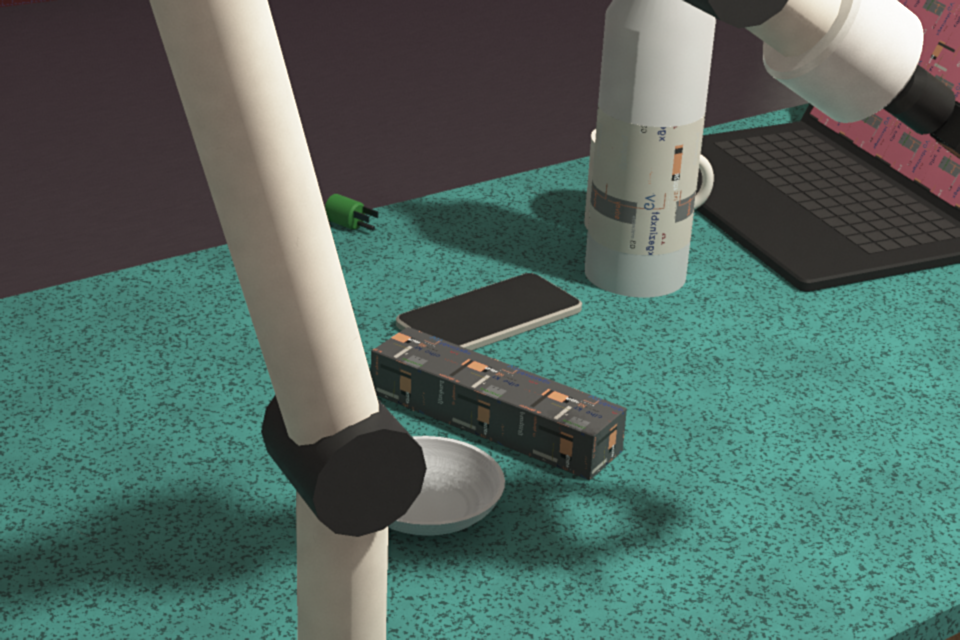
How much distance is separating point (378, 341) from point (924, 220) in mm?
547

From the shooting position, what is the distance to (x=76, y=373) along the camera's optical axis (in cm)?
127.8

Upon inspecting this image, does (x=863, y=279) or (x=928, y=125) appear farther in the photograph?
(x=863, y=279)

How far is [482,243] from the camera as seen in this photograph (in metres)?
1.504

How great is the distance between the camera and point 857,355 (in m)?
1.355

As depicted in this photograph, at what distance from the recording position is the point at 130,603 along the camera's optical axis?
3.417ft

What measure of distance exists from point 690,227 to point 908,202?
11.11 inches

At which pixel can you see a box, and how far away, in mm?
(499, 402), 1200 mm

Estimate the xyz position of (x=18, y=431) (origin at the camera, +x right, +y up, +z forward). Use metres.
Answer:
(-0.330, -0.080, 1.205)

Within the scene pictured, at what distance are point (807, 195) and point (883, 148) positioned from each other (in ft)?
0.388

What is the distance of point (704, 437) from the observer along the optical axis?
1238mm

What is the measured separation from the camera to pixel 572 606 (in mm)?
1058

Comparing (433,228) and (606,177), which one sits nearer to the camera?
(606,177)

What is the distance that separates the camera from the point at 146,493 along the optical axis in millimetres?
1145

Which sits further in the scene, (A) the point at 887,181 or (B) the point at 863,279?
(A) the point at 887,181

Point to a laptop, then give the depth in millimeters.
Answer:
[844,184], 1622 millimeters

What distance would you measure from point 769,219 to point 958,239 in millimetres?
170

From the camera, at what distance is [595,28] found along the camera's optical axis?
167.23 inches

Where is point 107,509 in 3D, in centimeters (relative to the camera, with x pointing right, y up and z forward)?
(-24.9, -12.7, 112.7)
